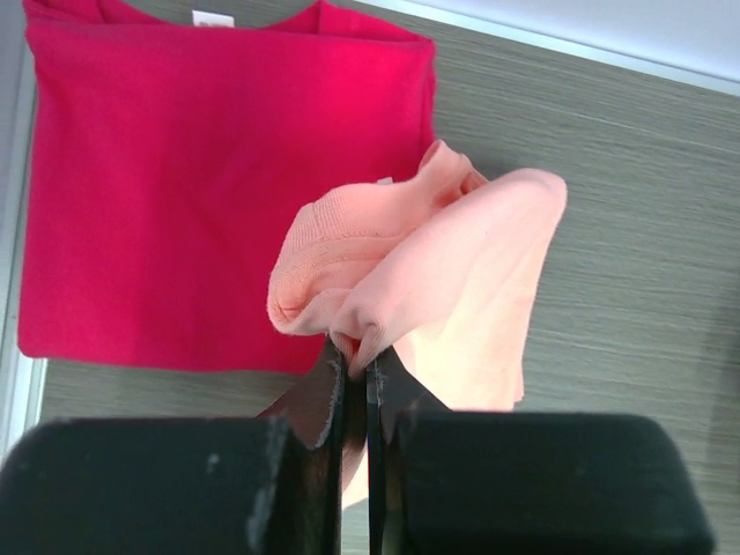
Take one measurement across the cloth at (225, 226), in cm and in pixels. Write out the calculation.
Actual span ≈ 22.0 cm
Opposite edges: (223, 369), (229, 29)
Apparent span = √((229 − 223)² + (369 − 29)²) = 340 px
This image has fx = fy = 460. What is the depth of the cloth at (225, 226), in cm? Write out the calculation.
Distance from the camera = focal length × actual span ÷ apparent span = 460 × 22.0 ÷ 340 = 29.8 cm
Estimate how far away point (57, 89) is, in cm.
27.4
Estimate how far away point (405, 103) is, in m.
0.302
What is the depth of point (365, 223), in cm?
16.4
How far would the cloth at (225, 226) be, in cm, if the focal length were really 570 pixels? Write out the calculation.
Distance from the camera = focal length × actual span ÷ apparent span = 570 × 22.0 ÷ 340 = 36.9 cm
